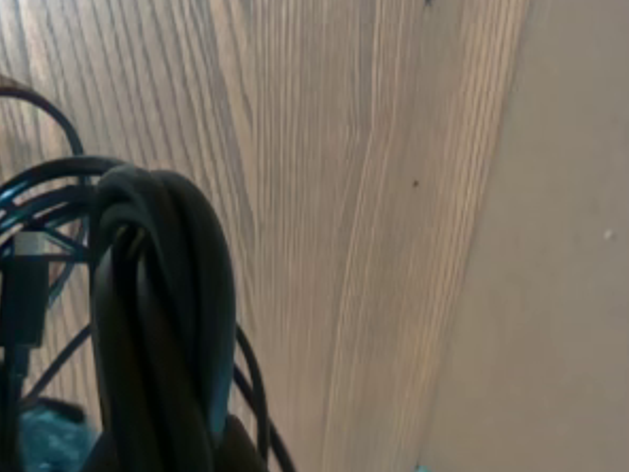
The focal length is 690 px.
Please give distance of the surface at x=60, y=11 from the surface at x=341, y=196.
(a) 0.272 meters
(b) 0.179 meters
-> a
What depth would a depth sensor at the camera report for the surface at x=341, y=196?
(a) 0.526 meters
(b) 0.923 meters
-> a
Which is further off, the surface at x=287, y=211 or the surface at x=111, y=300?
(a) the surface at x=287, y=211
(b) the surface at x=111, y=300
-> a
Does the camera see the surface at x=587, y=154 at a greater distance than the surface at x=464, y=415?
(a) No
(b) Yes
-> a
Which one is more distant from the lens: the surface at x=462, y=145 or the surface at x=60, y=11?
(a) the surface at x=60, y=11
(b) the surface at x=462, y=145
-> b
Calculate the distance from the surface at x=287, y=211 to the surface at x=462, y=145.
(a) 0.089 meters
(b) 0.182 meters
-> b
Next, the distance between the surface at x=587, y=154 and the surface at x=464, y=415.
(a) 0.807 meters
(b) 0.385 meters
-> b
